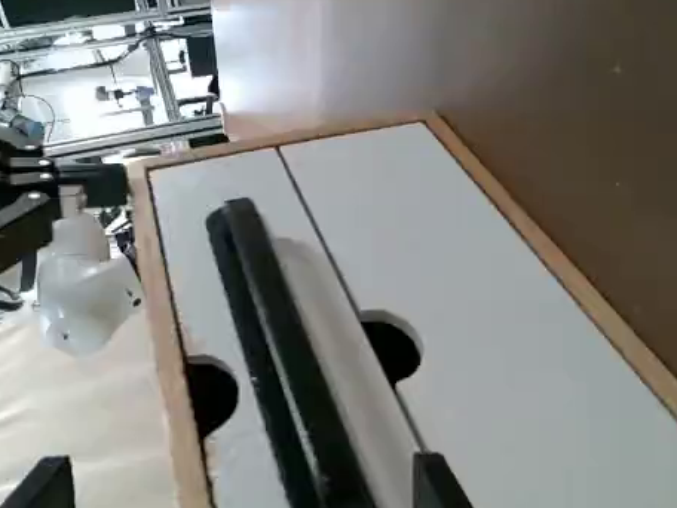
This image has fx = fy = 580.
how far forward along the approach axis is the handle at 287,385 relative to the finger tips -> 6 cm
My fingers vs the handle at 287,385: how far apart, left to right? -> 1 cm to the right
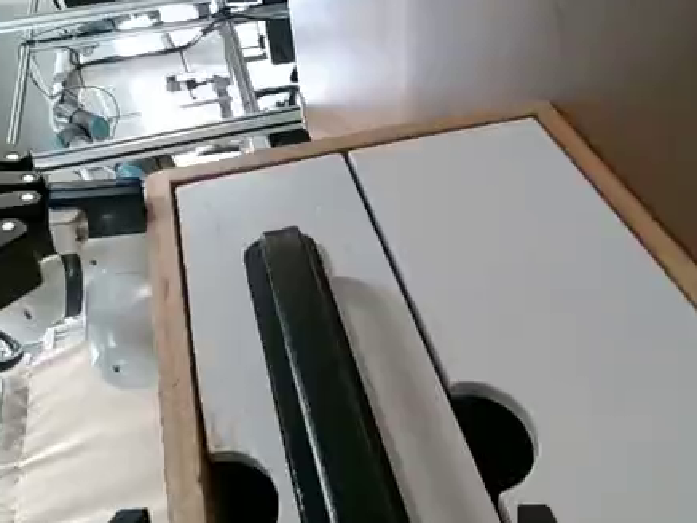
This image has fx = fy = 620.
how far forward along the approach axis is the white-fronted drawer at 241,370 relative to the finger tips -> 6 cm
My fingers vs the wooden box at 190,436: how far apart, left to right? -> 5 cm to the left
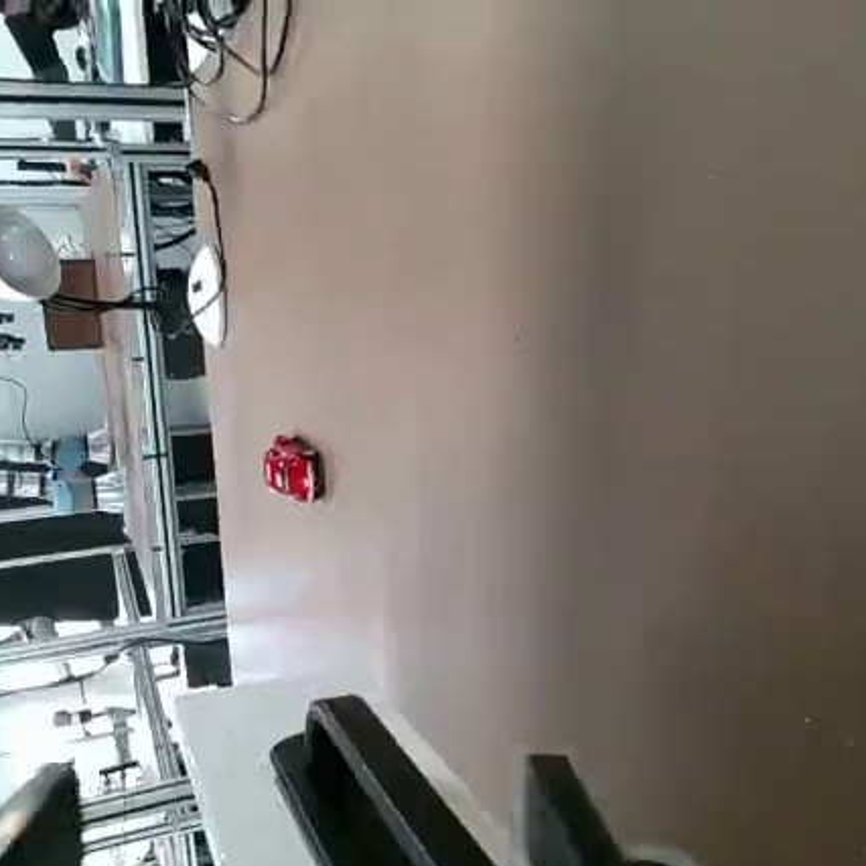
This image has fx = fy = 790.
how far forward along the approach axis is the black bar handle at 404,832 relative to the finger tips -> 2 cm
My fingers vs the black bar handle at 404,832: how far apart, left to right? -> 2 cm to the right
